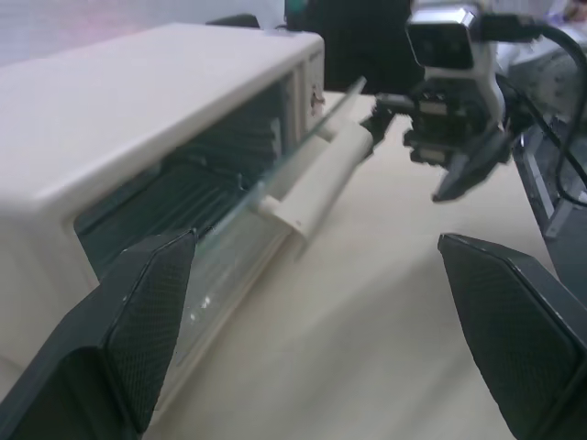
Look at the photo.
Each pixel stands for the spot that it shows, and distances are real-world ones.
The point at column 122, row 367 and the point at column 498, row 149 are 10.4 inches apart.
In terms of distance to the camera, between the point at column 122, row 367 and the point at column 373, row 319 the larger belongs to the point at column 373, row 319.
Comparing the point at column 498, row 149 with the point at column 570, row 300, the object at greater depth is the point at column 498, row 149.
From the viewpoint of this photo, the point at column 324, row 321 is 12.3 inches away.
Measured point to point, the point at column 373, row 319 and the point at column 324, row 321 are 1.7 inches apart.
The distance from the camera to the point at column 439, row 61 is 9.5 inches.
